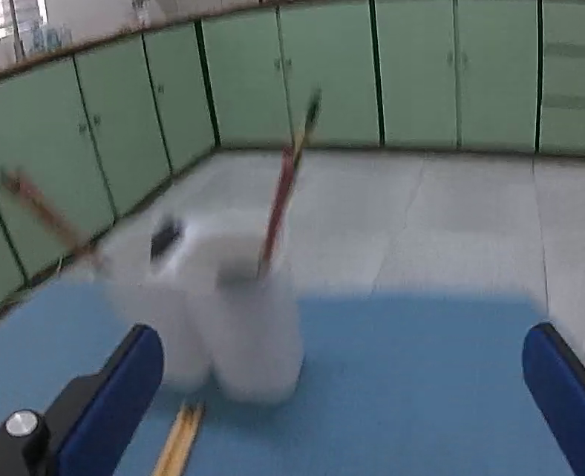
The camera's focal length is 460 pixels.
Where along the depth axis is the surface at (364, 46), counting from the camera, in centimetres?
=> 188.3 centimetres
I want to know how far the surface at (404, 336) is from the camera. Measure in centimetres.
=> 37.5 centimetres
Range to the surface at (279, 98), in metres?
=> 2.196 metres
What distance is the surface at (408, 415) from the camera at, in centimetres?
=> 30.4 centimetres
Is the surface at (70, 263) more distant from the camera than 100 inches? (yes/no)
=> No
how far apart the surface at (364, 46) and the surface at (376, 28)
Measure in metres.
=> 0.099 metres
